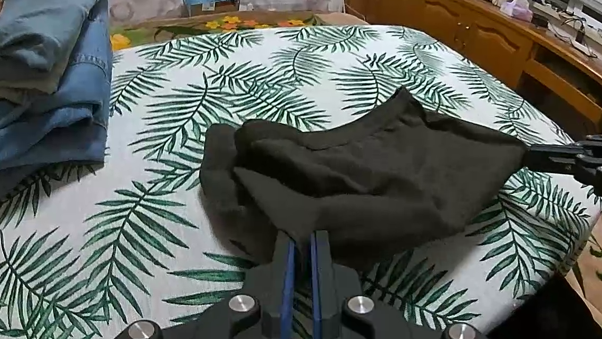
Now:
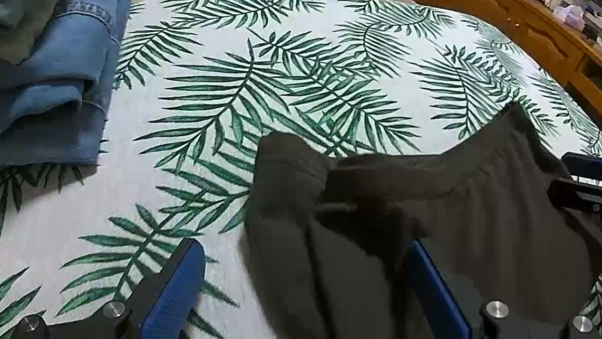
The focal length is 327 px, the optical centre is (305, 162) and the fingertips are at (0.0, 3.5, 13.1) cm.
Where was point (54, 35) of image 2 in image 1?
[70, 76]
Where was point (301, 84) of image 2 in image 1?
[242, 98]
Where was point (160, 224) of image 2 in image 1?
[148, 189]
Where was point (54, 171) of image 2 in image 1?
[73, 169]
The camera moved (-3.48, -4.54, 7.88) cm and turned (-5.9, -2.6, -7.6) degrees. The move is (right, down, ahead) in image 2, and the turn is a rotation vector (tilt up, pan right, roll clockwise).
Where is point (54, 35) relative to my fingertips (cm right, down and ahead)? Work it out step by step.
Match in image 1: (70, 76)
Lens distortion: too large to triangulate
Depth ≈ 11.8 cm
Right of the camera ≈ -12.6 cm
Down from the camera ≈ -6.3 cm
Offset = (right, down, depth) − fingertips = (-12.6, -6.3, 11.8) − (0.0, 3.5, 13.1) = (-12.6, -9.8, -1.3) cm
Between the fingers? no
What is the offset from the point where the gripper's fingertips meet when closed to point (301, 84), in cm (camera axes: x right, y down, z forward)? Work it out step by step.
Match in image 1: (242, 98)
Lens distortion: too large to triangulate
Depth ≈ 22.8 cm
Right of the camera ≈ -0.3 cm
Down from the camera ≈ -5.6 cm
Offset = (right, down, depth) − fingertips = (-0.3, -5.6, 22.8) − (0.0, 3.5, 13.1) = (-0.3, -9.1, 9.7) cm
Between the fingers? no
